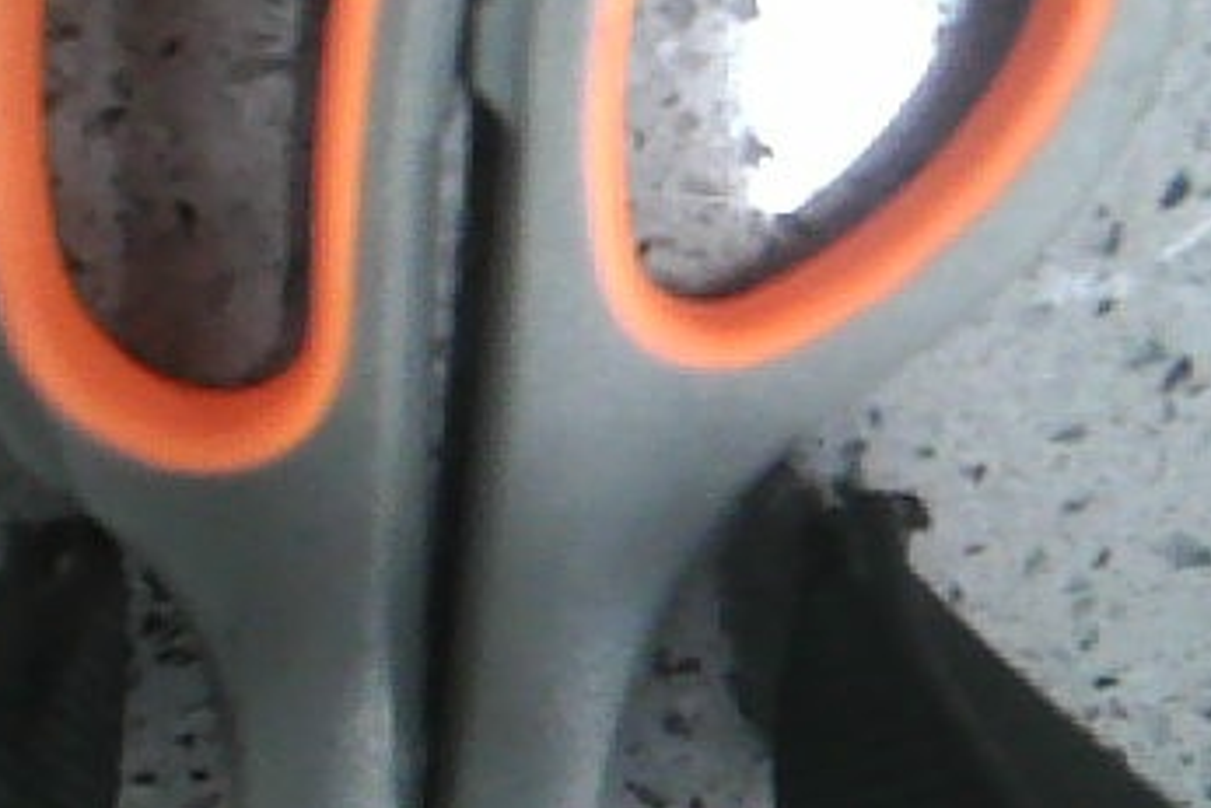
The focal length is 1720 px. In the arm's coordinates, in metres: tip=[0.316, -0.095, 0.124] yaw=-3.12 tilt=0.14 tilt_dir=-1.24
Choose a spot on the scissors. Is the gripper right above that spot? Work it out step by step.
Scissors: at (421, 771)
Going straight down, the gripper lands at: (452, 647)
Error right in the image ≈ -0.001 m
Error up in the image ≈ -0.010 m
Image right, in the arm's axes = (cos(yaw), sin(yaw)) = (cos(-3.12), sin(-3.12)) = (-1.000, -0.022)
Image up, in the arm's axes = (-sin(yaw), cos(yaw)) = (0.022, -1.000)
Move = error right * image right + error up * image up = -0.001 * (-1.000, -0.022) + (-0.010) * (0.022, -1.000) = (0.001, 0.010) m
New position = tip + move = (0.316, -0.095) + (0.001, 0.010) = (0.317, -0.085) m
Length of the move = sqrt(0.001^2 + 0.010^2) = 0.010 m
Lined up (within 0.02 m)? 0.010 < 0.02, so yes
